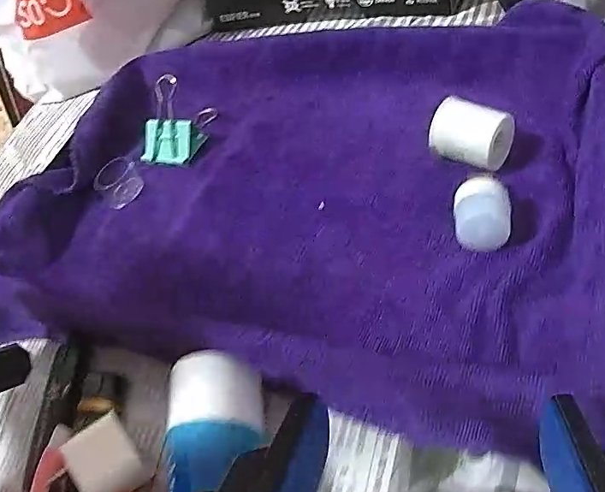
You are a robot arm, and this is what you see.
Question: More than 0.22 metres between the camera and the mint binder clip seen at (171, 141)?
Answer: Yes

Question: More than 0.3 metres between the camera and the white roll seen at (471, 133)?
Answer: No

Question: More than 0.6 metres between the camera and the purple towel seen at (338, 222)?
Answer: No

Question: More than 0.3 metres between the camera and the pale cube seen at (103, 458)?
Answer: No

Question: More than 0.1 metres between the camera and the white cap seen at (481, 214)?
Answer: Yes

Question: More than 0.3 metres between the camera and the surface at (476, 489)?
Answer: No

